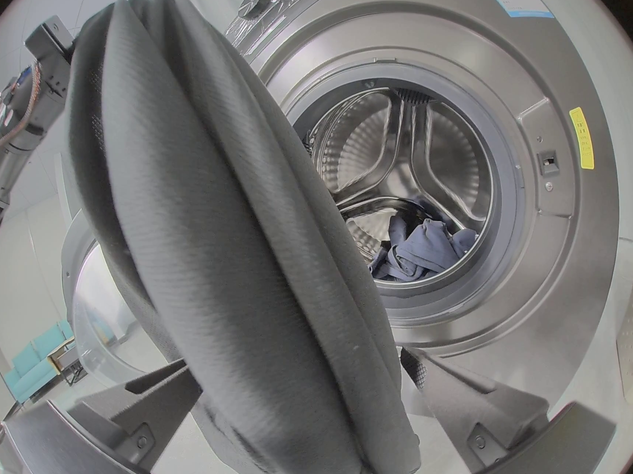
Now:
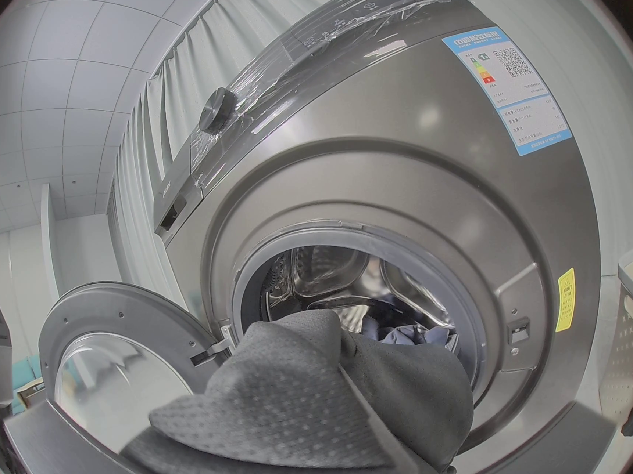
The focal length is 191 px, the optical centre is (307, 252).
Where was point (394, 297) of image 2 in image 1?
[422, 200]
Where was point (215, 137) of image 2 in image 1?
[254, 21]
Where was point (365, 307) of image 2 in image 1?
[393, 211]
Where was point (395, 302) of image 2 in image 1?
[424, 205]
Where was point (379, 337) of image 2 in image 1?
[407, 234]
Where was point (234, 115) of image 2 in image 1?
[274, 1]
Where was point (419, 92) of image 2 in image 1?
out of view
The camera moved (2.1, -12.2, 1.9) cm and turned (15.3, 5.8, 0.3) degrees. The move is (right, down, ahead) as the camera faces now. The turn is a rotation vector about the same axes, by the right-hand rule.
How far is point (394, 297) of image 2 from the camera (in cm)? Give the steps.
In image 1: (422, 200)
Lens distortion: too large to triangulate
Depth ≈ 42.9 cm
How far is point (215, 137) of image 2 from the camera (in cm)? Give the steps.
In image 1: (254, 21)
Lens distortion: too large to triangulate
Depth ≈ 19.5 cm
